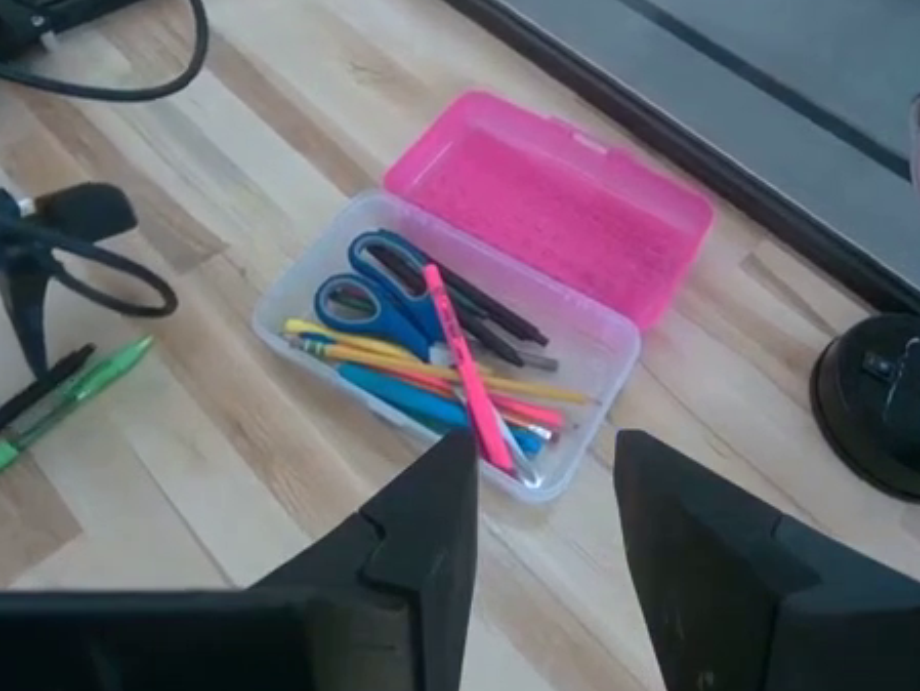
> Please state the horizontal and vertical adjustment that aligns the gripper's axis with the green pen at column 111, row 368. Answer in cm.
left by 24.4 / down by 10.5
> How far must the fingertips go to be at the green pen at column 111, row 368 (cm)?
38.9
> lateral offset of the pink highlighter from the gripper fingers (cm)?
left by 1.4
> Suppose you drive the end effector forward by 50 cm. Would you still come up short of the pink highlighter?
No
